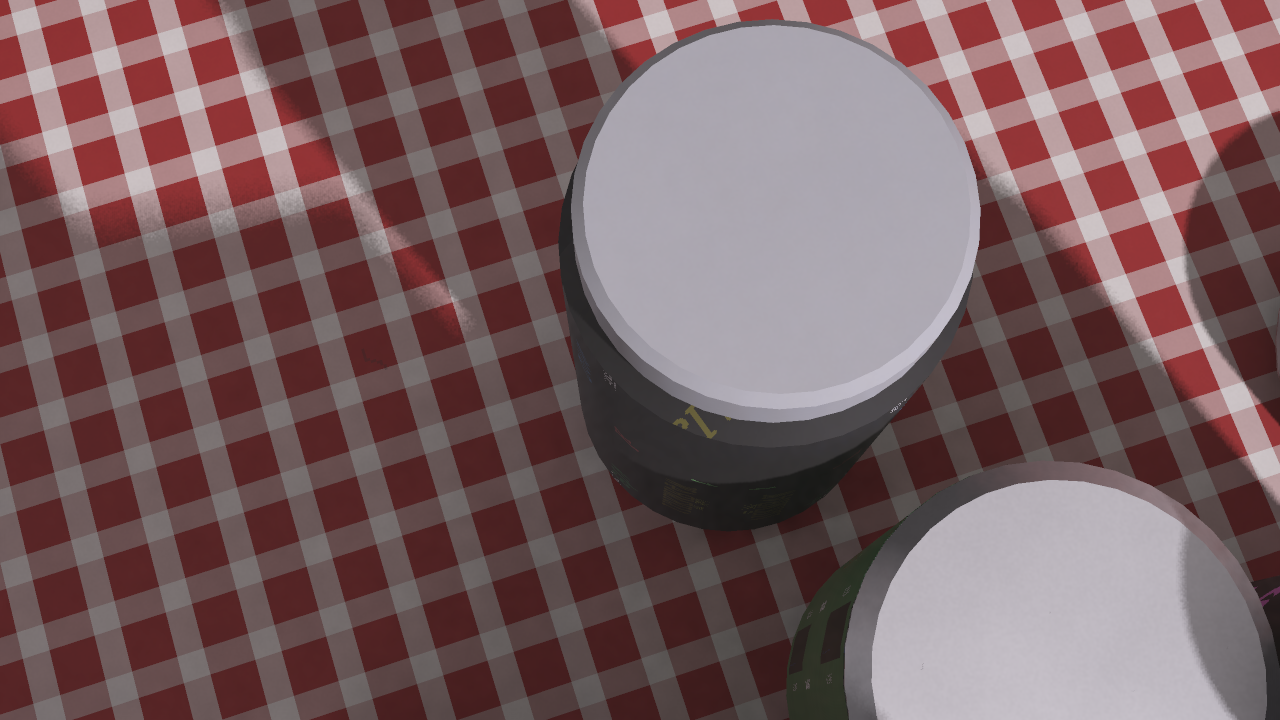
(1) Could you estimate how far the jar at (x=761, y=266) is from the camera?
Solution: approximately 24.5 cm
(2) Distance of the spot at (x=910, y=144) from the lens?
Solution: approximately 25.0 cm
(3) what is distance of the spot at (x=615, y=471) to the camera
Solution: approximately 35.9 cm
